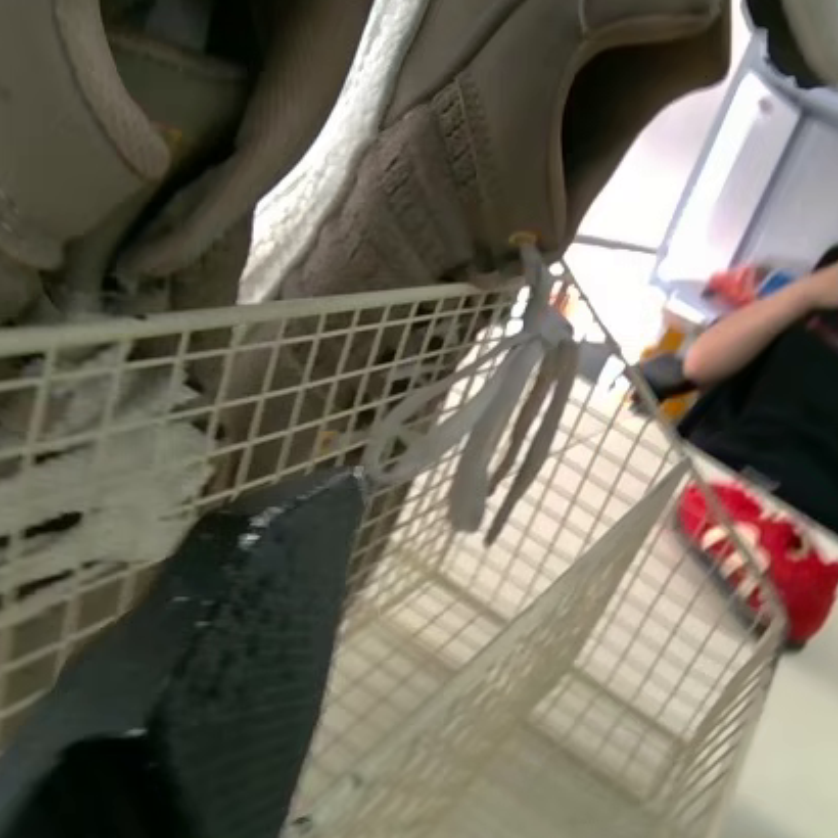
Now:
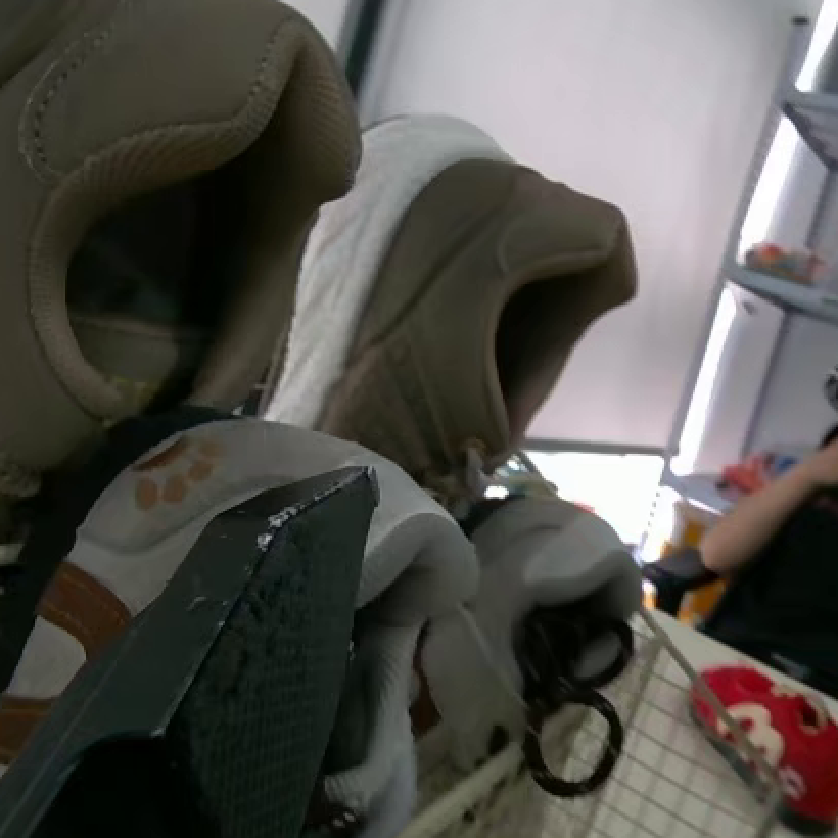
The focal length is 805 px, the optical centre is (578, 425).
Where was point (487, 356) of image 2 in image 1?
[553, 135]
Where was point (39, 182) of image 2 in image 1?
out of view
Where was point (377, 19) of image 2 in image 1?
out of view
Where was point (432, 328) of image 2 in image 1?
[491, 92]
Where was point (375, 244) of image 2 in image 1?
out of view
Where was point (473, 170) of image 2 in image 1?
out of view
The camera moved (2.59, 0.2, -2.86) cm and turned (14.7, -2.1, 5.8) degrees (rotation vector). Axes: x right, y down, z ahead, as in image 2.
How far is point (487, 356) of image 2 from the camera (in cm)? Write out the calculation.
Same point in image 1: (553, 135)
Lens distortion: small
With the camera's turn undone = (553, 135) rotated by (-14.7, 2.1, -5.8) degrees = (566, 355)
Disparity in x = 566 − 487 = 79 px
Pixels from centre = 566 − 578 = -12 px
Depth = (focal length × move right − pixels from centre × move ahead) / disparity = (805 × 2.59 − (-12) × (-2.86)) / 79 = (2084.95 − 34.32) / 79 = 2050.63 / 79 = 26.0 cm
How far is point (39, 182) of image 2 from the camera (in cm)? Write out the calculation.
Same point in image 1: out of view, so can't triangulate
Depth ≈ 12.9 cm
